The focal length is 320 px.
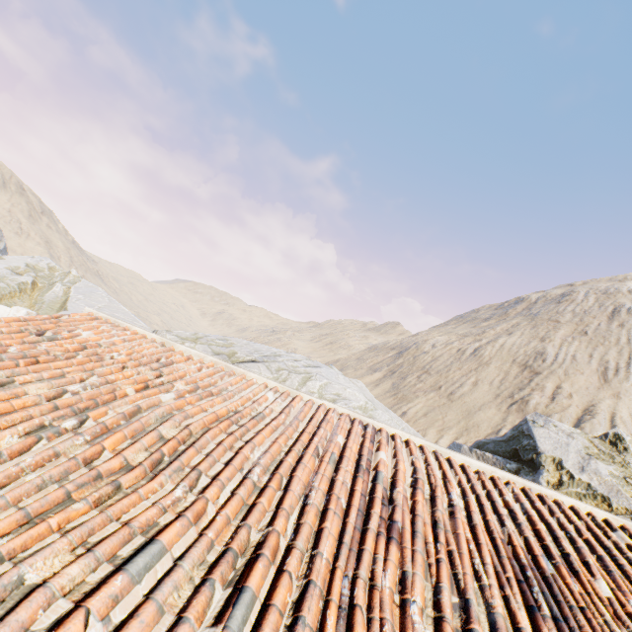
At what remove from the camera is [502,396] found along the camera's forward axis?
36031 millimetres

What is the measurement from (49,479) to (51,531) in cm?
43

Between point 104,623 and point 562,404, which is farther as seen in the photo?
point 562,404

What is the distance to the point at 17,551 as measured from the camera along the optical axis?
1.66 meters

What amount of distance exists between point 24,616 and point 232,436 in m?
1.82

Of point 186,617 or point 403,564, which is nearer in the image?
point 186,617

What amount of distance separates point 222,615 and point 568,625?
2.40m

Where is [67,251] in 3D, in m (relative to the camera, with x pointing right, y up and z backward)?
(-59.29, 15.44, -75.44)

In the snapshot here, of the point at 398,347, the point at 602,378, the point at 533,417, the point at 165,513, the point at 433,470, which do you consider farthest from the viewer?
the point at 398,347

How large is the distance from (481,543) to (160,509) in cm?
262

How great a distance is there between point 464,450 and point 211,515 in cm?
1445

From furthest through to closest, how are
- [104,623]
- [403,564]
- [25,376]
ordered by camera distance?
[25,376]
[403,564]
[104,623]

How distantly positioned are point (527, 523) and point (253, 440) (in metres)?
2.99

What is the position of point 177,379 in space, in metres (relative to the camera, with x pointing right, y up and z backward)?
(-1.80, -0.83, -4.10)

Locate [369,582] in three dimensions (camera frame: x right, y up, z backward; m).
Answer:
(0.36, -1.76, -2.09)

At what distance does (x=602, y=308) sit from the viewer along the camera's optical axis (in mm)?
50062

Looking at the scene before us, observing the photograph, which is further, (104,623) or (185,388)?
(185,388)

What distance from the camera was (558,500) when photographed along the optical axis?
3.91 meters

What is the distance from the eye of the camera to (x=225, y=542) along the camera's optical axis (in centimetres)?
211

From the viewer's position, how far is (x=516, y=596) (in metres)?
2.29

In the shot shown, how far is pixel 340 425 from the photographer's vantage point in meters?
4.10

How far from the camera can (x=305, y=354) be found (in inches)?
3135

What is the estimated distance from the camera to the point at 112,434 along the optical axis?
2689mm
